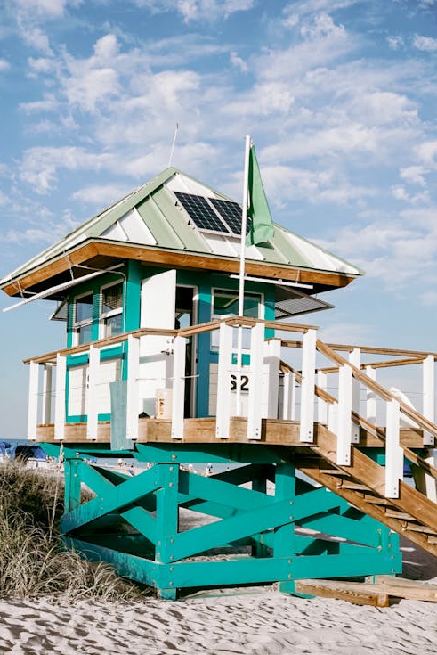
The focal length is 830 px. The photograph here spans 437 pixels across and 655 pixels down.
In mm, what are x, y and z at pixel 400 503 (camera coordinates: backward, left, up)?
(-10020, -2185, -2121)

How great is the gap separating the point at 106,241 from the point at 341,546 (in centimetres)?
573

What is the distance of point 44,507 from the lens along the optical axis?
14948 mm

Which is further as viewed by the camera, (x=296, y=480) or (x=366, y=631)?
(x=296, y=480)

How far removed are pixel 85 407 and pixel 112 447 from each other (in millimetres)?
2306

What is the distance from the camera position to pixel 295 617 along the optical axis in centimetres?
933

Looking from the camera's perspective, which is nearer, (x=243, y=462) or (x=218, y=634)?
(x=218, y=634)

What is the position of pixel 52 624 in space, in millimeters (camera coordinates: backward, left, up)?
(-7578, 1514, -2696)

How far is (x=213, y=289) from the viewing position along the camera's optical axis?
12631 mm

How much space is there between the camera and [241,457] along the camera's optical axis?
1086 centimetres

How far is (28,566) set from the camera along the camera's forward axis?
881cm

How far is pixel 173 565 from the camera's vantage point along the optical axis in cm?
1005

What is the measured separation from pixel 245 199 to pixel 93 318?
324 centimetres

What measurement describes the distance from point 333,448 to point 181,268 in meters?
3.81

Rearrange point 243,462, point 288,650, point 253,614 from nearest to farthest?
point 288,650 → point 253,614 → point 243,462

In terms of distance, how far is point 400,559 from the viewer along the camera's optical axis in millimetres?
12125

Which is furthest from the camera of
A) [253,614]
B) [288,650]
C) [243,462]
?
[243,462]

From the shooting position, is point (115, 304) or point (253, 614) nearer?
point (253, 614)

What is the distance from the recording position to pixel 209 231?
12.6 meters

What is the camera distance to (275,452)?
10.8 m

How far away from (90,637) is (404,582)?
17.2 ft

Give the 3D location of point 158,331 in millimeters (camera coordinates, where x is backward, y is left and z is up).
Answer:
(-9876, 708, -53)

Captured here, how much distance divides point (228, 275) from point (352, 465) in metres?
3.95
